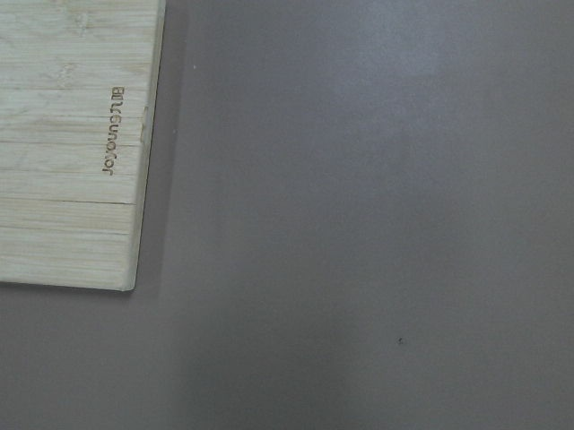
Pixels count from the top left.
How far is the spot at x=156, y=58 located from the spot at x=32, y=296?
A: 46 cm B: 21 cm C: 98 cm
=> B: 21 cm
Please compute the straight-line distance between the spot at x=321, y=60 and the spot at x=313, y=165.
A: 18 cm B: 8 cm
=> B: 8 cm
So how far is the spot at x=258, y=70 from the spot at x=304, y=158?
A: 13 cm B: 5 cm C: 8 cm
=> C: 8 cm
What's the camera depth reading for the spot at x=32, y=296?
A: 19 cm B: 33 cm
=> B: 33 cm
